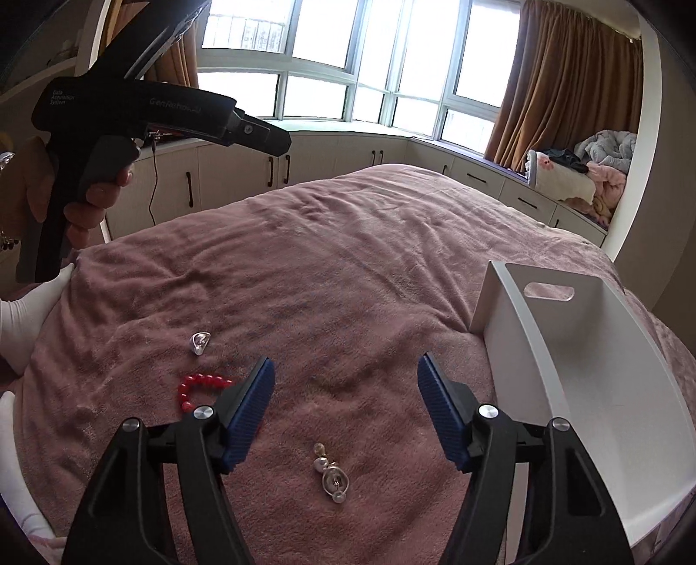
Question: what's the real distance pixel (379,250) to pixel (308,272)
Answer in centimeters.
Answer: About 11.6 centimeters.

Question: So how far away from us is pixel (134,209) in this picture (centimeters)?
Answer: About 62.1 centimeters.

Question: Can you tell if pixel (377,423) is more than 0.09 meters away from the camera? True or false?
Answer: True.

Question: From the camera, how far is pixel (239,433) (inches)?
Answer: About 2.8 inches.

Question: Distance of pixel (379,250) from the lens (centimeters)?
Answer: About 38.1 centimeters.

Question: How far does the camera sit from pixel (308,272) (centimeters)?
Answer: About 32.6 centimeters.

